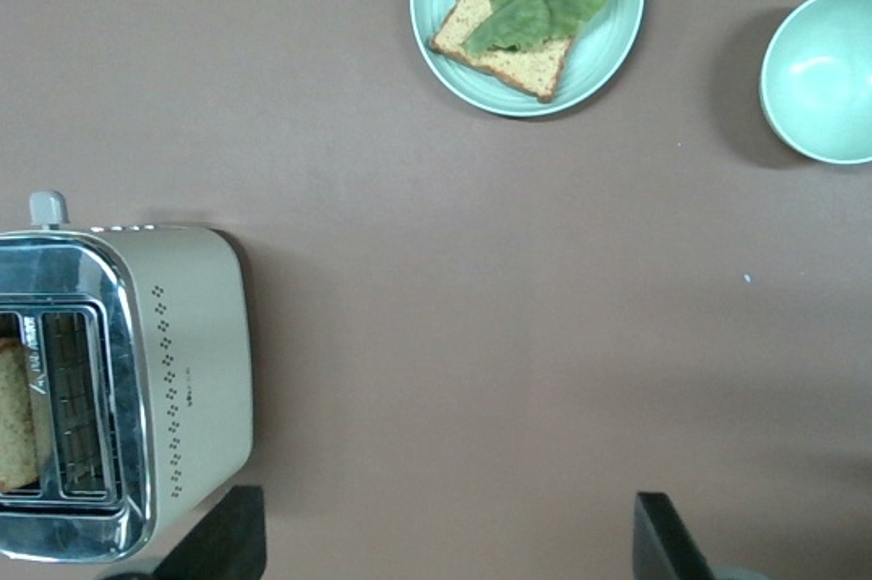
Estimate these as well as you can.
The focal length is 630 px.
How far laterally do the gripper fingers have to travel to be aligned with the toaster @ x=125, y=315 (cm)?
Measured sideways from the fingers, the position of the toaster is 25.1cm left.

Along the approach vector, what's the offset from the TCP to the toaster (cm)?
In the pointing direction, the distance still to close between the jaws and the toaster is 28.5cm.

